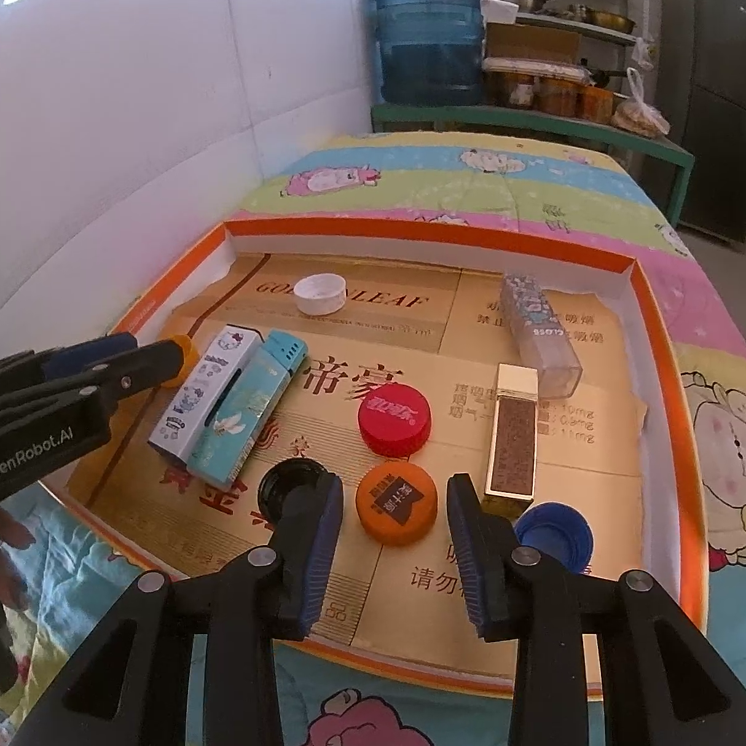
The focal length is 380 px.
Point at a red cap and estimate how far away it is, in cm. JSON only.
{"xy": [396, 412], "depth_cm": 15.1}
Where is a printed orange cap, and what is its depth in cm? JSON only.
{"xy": [396, 496], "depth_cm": 13.1}
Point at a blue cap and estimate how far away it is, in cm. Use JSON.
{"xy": [556, 529], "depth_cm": 12.5}
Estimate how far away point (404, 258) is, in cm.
24.6
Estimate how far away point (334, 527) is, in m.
0.102
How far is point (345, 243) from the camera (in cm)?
24.9
